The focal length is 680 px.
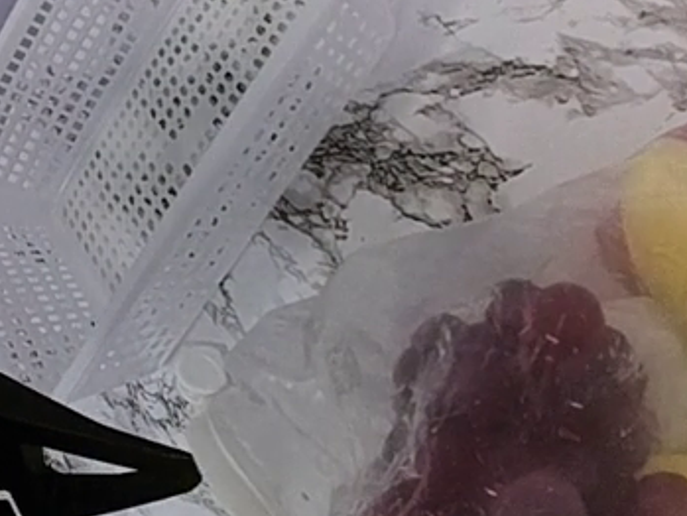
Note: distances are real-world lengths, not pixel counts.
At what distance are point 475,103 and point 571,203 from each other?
0.08 m

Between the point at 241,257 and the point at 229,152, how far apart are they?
0.13 metres

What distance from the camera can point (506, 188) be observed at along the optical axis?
1.093ft

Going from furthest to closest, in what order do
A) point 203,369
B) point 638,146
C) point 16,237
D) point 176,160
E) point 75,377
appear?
point 16,237, point 176,160, point 203,369, point 75,377, point 638,146

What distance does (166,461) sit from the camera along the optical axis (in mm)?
214

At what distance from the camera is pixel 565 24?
325 mm

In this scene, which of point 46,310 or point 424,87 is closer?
point 424,87

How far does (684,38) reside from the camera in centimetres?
29.2

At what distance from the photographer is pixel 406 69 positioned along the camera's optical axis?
37.4cm

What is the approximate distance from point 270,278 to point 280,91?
5.45 inches

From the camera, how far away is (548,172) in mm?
322

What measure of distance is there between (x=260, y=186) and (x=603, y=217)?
17.8 cm

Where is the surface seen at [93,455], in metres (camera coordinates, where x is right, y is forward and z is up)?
(-0.081, 0.206, -0.065)

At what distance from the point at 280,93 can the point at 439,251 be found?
4.20 inches

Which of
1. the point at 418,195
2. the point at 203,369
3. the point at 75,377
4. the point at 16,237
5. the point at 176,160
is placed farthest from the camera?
the point at 16,237

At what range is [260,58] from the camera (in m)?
0.43

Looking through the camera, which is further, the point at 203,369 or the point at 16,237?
the point at 16,237

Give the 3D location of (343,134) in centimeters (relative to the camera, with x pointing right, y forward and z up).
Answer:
(0.0, 39.3, 7.2)

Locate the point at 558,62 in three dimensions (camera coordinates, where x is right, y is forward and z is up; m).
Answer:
(0.111, 0.326, 0.099)

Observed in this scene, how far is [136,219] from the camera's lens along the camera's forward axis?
47.0 centimetres

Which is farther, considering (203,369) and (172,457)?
(203,369)

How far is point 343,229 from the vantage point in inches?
14.97

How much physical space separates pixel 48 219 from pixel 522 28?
0.39 metres
